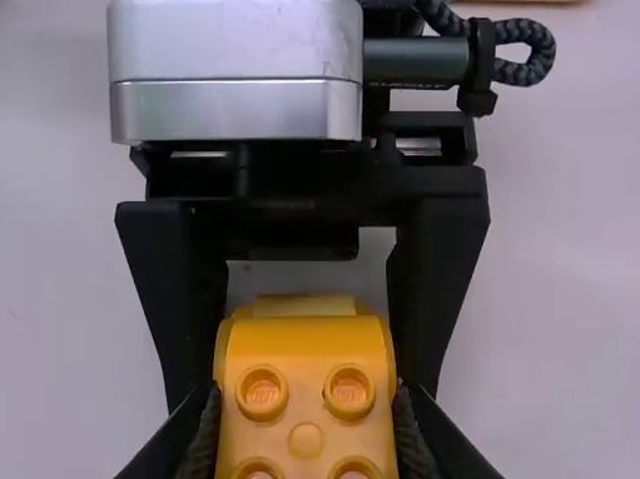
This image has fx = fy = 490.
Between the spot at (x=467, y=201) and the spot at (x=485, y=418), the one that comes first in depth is the spot at (x=467, y=201).
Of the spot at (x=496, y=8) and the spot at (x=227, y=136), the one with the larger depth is the spot at (x=496, y=8).
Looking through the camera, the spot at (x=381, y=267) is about 0.212 metres away.
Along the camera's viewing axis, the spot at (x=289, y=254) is 0.179 metres out.
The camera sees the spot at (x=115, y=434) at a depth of 0.163 metres.
